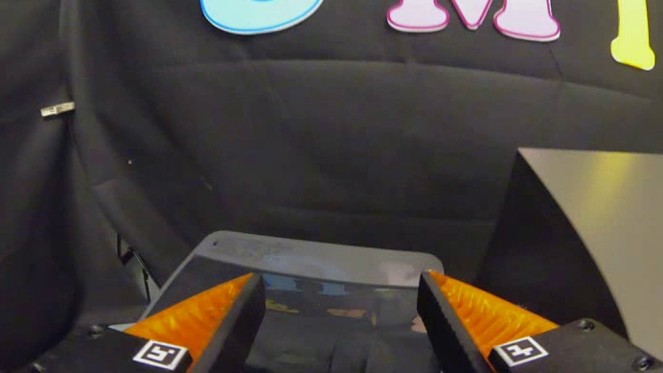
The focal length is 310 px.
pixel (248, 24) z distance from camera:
42 cm
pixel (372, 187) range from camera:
54 cm
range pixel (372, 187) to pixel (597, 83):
46 cm
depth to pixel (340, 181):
54 cm
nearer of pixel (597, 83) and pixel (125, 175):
Pixel (597, 83)
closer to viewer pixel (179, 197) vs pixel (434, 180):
Pixel (434, 180)
